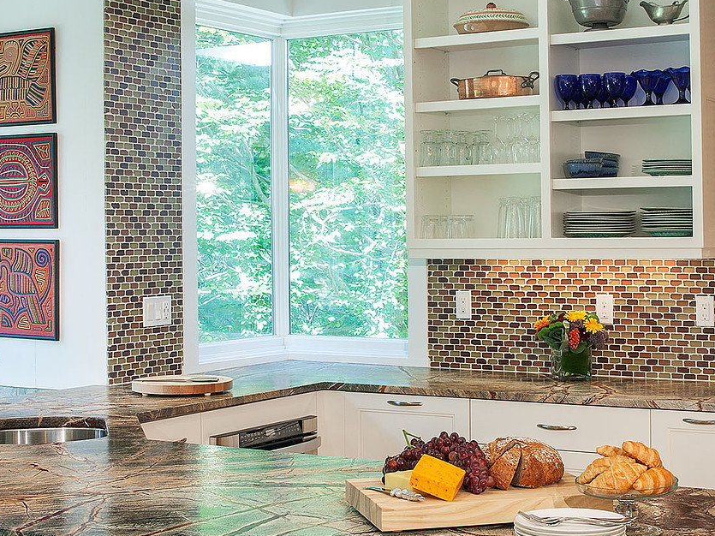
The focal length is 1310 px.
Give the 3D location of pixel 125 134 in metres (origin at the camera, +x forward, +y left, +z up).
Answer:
(5.22, 0.92, 0.53)

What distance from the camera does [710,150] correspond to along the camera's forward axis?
16.3 feet

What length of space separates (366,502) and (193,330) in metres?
3.06

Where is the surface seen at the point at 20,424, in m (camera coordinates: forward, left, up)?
(4.20, 1.08, -0.50)

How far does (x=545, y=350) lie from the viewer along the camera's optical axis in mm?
5600

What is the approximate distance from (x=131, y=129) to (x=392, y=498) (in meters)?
3.00

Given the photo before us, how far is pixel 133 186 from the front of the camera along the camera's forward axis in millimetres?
5266

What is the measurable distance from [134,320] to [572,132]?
75.9 inches

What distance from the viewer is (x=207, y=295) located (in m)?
5.96

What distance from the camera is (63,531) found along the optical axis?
8.32 ft

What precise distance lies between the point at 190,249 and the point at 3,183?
806mm

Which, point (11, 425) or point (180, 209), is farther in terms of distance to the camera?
point (180, 209)

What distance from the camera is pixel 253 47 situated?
6200 mm

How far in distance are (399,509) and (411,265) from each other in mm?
3462

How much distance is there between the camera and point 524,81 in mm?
5347

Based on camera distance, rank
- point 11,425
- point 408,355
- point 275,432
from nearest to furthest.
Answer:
point 11,425
point 275,432
point 408,355

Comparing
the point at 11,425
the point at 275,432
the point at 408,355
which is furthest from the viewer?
the point at 408,355

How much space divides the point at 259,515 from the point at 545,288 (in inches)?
123

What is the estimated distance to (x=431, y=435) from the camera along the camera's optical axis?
5.15 meters

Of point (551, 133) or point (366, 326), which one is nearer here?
point (551, 133)

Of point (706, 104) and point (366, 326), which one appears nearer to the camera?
point (706, 104)

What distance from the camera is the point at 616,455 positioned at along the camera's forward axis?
9.12 ft

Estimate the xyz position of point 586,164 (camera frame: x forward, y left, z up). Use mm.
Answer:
(5160, -897, 403)
